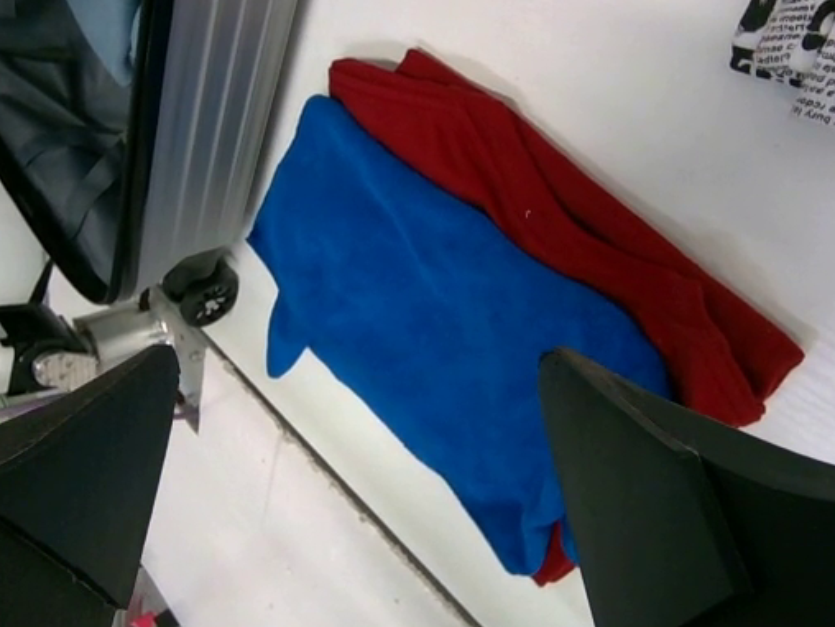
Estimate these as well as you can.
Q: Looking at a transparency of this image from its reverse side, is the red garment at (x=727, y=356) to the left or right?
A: left
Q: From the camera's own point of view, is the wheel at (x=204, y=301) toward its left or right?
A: left
